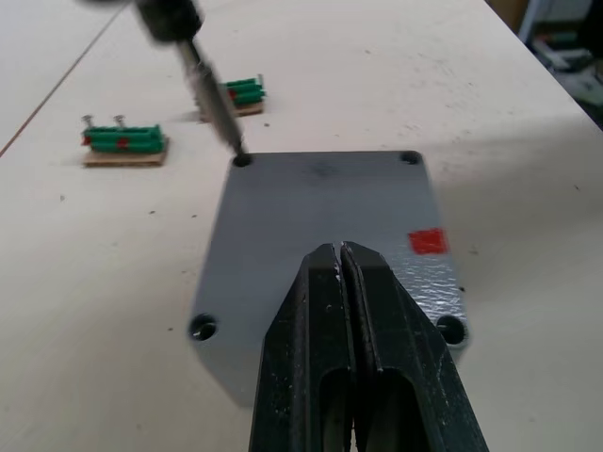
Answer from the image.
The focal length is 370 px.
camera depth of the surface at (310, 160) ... 5.3 in
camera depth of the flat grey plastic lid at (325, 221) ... 4.6 in
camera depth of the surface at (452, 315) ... 3.6 in
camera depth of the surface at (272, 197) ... 4.8 in
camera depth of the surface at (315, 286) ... 2.9 in
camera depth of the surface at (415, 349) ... 2.4 in
